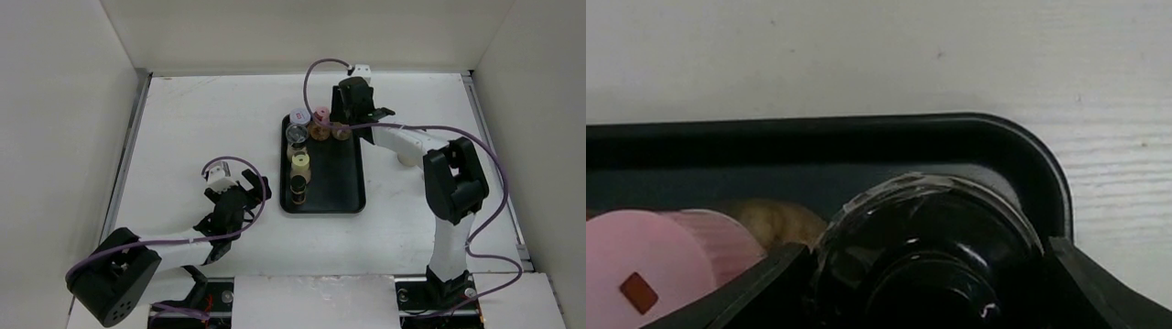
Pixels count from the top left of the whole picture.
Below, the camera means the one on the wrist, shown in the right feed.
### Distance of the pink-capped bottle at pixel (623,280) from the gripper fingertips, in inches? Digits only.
2.9

